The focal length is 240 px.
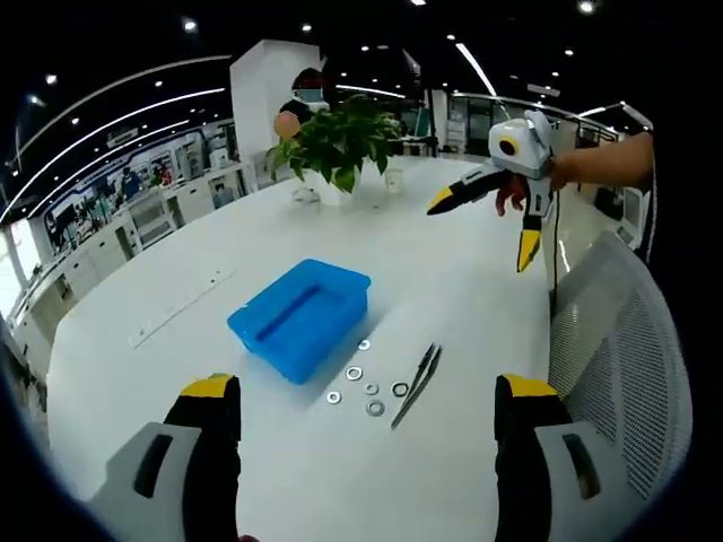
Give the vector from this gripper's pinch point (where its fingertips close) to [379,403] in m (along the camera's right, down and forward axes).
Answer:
(0.010, 0.081, 0.108)

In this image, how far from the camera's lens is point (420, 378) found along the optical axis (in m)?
0.245

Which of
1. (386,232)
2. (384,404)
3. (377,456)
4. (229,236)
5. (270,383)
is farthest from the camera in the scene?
(229,236)

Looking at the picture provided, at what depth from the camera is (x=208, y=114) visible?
307.6cm

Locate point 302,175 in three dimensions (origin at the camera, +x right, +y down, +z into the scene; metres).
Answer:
(-0.198, -0.296, 0.680)

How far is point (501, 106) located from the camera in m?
4.037

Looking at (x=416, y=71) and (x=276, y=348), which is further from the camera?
(x=416, y=71)

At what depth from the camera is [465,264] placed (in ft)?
1.383

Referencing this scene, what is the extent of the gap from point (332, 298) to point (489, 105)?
20.820 feet

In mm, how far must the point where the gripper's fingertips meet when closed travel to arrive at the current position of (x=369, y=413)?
132

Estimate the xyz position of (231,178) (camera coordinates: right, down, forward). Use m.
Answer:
(-1.903, -1.300, 2.797)

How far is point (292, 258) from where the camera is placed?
1.587 ft

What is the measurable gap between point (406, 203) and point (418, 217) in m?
0.114

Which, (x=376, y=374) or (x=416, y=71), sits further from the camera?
(x=416, y=71)

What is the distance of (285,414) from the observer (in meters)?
0.212

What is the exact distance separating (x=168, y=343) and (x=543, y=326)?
597 mm

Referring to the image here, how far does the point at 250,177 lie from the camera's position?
2.642m

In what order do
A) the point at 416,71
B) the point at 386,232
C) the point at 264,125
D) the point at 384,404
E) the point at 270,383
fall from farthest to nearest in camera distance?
the point at 264,125
the point at 416,71
the point at 386,232
the point at 270,383
the point at 384,404

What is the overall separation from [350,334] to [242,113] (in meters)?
3.421

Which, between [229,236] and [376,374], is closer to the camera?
[376,374]

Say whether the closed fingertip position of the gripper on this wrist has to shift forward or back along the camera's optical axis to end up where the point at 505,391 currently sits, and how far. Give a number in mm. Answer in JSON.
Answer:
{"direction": "back", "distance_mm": 33}

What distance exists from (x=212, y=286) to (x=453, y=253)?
1.624ft

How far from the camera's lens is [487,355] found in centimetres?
25.8

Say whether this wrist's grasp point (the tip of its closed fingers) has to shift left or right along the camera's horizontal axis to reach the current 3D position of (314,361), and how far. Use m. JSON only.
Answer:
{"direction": "left", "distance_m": 0.062}

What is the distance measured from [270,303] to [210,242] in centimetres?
44.6

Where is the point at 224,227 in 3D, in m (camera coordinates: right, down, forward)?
(-0.469, -0.144, 0.681)

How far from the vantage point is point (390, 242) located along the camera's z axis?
509 mm
